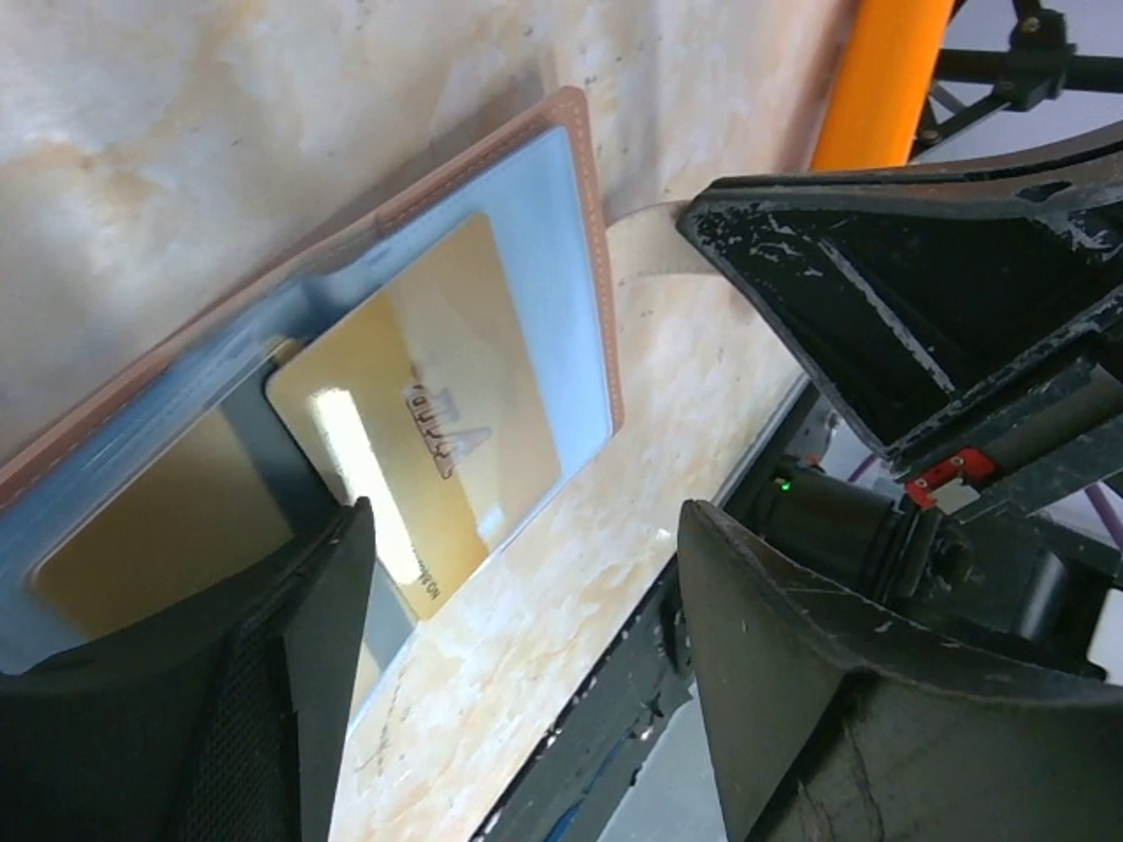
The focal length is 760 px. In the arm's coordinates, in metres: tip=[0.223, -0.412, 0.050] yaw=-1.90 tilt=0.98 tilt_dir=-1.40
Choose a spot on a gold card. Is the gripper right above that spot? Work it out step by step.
Gold card: at (441, 395)
Spot straight below the gripper: (422, 477)
Gap right in the picture: about 0.005 m
Gap up in the picture: about 0.019 m
Picture right, in the arm's axes = (cos(yaw), sin(yaw)) = (cos(-1.90), sin(-1.90)) = (-0.323, -0.946)
Picture up, in the arm's axes = (-sin(yaw), cos(yaw)) = (0.946, -0.323)
Move = gap right * picture right + gap up * picture up = 0.005 * (-0.323, -0.946) + 0.019 * (0.946, -0.323) = (0.016, -0.011) m
New position = tip + move = (0.223, -0.412) + (0.016, -0.011) = (0.239, -0.423) m
Length of the move = sqrt(0.016^2 + (-0.011)^2) = 0.019 m
Lined up (within 0.02 m)? 0.019 < 0.02, so yes
